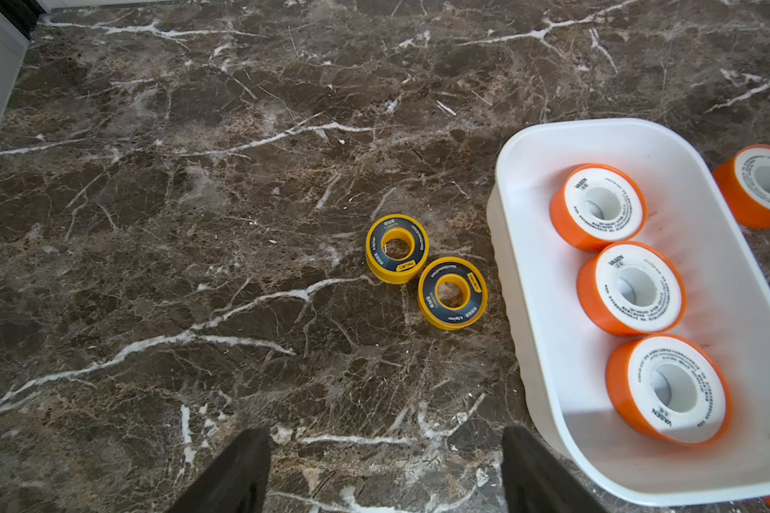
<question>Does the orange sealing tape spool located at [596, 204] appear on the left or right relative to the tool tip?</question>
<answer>Right.</answer>
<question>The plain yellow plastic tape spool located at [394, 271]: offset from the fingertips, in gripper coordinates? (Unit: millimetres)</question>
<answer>Right: 10 mm, down: 39 mm, forward: 172 mm.</answer>
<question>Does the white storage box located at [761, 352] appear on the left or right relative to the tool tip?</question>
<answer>Right.</answer>
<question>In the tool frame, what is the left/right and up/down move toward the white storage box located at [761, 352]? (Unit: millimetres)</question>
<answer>Right: 253 mm, down: 58 mm.</answer>
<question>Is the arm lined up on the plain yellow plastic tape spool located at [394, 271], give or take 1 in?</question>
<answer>No.</answer>
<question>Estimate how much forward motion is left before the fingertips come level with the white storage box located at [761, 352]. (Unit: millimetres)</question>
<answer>About 101 mm.</answer>
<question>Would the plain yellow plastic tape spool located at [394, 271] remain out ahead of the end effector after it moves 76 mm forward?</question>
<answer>Yes.</answer>
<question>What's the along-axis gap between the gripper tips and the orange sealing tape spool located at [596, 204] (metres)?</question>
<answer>About 0.214 m.</answer>
